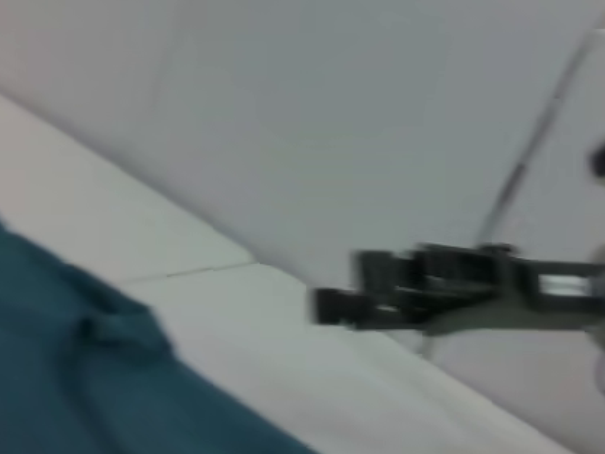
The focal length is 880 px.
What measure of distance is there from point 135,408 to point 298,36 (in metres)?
0.49

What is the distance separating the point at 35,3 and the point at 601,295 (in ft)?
2.42

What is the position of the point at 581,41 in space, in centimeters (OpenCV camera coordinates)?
(23.5, -15.8, 76.6)

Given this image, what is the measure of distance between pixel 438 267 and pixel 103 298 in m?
0.23

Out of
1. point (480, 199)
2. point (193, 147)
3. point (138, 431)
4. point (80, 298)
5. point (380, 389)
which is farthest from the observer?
point (193, 147)

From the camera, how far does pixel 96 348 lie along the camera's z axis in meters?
0.52

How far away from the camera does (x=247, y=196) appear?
91.1 centimetres

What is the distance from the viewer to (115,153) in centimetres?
97.2

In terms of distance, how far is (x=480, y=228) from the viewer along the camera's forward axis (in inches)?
32.04

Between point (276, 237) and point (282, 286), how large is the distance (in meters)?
0.07

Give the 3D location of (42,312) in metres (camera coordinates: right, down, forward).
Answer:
(-0.162, 0.054, 0.548)

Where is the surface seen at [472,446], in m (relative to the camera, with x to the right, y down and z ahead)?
(0.128, 0.167, 0.692)

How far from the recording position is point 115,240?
29.48 inches

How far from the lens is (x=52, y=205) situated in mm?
756

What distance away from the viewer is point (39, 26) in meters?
1.00

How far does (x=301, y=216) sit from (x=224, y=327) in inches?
9.12

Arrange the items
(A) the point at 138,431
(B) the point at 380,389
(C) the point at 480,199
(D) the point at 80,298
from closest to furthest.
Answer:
(A) the point at 138,431 → (D) the point at 80,298 → (B) the point at 380,389 → (C) the point at 480,199

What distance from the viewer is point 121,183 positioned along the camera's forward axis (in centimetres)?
91.6

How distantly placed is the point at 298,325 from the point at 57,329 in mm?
272

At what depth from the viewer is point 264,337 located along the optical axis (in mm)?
701

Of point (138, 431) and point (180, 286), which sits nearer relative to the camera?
point (138, 431)

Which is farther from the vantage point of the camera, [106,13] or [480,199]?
[106,13]
